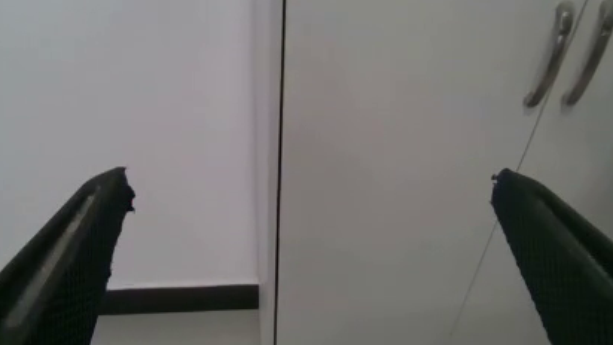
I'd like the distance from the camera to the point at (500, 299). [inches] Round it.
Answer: 23 in.
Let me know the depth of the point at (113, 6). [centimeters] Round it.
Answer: 57 cm.
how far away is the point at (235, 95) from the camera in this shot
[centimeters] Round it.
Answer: 65 cm.
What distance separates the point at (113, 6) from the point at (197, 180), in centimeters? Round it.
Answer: 26 cm.
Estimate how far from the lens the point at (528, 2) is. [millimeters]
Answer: 370 mm.
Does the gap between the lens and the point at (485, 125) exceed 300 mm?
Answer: Yep.
